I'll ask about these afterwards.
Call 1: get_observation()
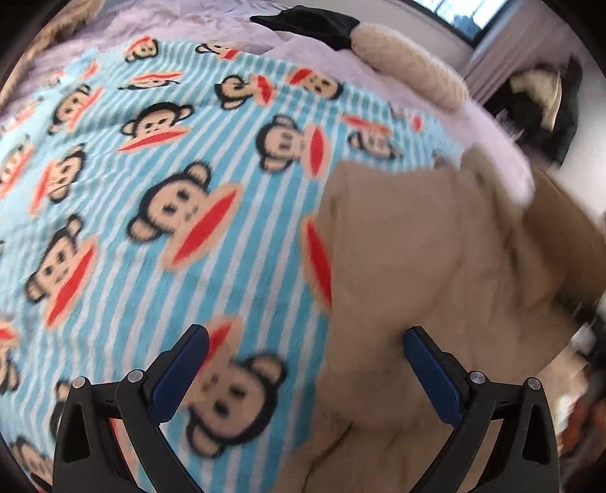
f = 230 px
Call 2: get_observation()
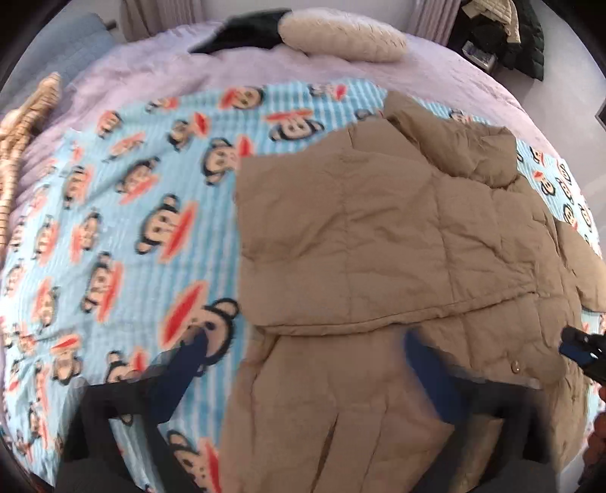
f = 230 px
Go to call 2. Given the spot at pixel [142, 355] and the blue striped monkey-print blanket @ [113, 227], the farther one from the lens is the blue striped monkey-print blanket @ [113, 227].
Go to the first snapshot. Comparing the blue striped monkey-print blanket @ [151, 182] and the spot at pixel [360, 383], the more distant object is the blue striped monkey-print blanket @ [151, 182].
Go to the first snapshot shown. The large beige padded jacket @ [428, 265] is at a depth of 13.3 centimetres.
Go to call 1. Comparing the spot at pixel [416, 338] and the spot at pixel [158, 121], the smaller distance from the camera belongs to the spot at pixel [416, 338].
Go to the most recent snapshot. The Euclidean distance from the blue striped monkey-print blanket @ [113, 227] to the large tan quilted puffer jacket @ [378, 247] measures 30.7 centimetres.
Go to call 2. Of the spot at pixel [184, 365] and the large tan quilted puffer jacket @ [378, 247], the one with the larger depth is the large tan quilted puffer jacket @ [378, 247].
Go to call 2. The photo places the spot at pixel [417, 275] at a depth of 17.8 centimetres.
